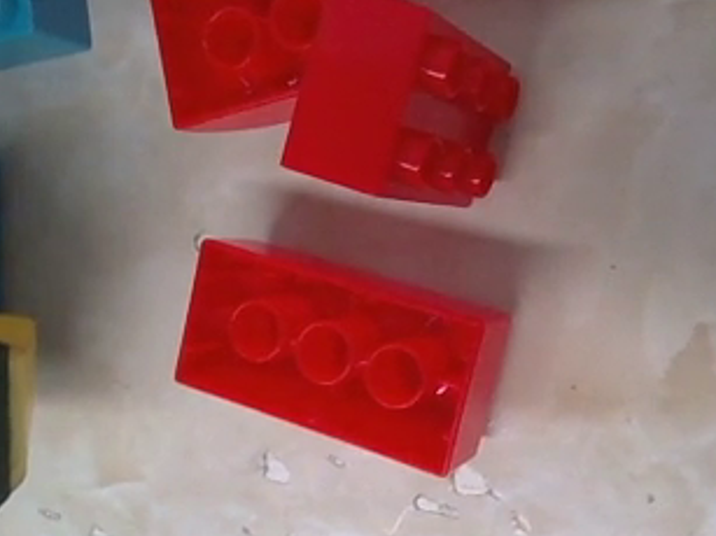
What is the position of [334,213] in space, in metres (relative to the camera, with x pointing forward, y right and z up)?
(0.209, -0.005, 0.012)

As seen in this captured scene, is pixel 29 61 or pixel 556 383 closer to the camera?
pixel 556 383

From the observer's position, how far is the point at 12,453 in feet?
0.668

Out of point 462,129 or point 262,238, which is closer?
point 462,129

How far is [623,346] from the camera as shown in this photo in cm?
18.2

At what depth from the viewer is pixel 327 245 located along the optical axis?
21.0cm

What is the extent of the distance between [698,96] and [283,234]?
9.6cm

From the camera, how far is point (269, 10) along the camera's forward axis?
19.3 cm

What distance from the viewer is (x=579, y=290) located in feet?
0.609

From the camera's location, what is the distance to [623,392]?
18.2 cm

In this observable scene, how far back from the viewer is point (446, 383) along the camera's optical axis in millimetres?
176

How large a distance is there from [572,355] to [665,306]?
2.2 centimetres

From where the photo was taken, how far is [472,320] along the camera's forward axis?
0.172 m

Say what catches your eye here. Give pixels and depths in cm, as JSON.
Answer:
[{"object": "long red brick", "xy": [341, 348], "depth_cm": 18.7}]

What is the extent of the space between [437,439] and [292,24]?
0.088 metres

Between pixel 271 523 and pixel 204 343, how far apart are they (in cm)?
5.0

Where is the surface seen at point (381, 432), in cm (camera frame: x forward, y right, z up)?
(18.1, 0.5, -3.2)

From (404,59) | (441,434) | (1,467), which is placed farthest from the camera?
(1,467)
